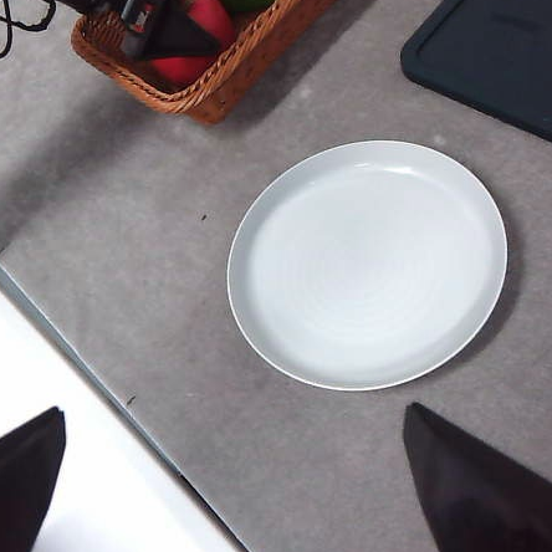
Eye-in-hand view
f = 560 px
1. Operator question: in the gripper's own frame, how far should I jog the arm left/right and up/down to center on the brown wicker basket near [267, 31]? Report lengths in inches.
It's 1.0 inches right and 3.9 inches up.
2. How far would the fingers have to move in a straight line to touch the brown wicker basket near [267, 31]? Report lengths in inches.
That's about 15.3 inches.
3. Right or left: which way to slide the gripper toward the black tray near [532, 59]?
Going by the photo, right.
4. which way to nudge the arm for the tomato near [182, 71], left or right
Should be left.
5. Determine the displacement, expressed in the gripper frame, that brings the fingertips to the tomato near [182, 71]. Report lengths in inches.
Move 1.7 inches left, 2.8 inches up and 15.8 inches forward.
